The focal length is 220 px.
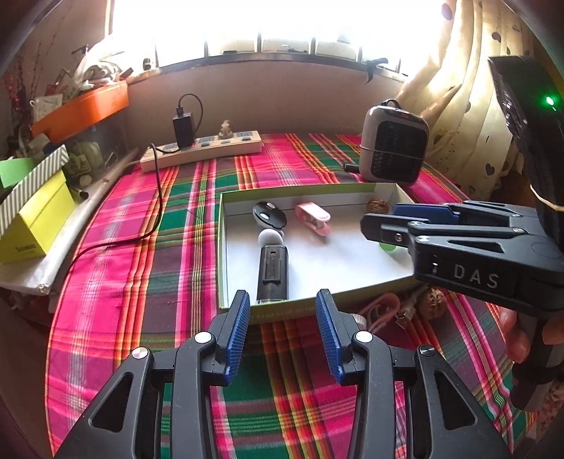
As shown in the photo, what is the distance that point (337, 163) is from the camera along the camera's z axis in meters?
0.38

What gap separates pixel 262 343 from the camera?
0.16 metres

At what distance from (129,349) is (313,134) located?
1.838ft

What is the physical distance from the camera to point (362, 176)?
33.3cm

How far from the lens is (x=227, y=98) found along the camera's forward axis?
45.9 cm

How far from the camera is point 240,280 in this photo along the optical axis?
0.20 m

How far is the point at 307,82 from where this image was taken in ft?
1.48

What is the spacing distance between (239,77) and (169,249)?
46.4cm

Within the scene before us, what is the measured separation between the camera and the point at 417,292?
0.591ft

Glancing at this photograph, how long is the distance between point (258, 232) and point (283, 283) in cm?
8.4

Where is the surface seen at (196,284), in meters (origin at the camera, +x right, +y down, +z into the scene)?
(-0.081, 0.042, 0.193)

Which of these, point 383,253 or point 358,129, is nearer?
point 383,253

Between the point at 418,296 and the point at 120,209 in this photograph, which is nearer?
the point at 418,296

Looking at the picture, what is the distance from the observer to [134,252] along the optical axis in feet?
0.71

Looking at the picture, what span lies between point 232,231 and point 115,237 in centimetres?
16.9

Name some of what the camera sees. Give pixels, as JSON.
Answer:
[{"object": "yellow box", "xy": [34, 221]}]

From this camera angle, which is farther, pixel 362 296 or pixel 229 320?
pixel 362 296

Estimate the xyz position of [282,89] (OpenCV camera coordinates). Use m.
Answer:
(0.002, -0.385, 0.462)
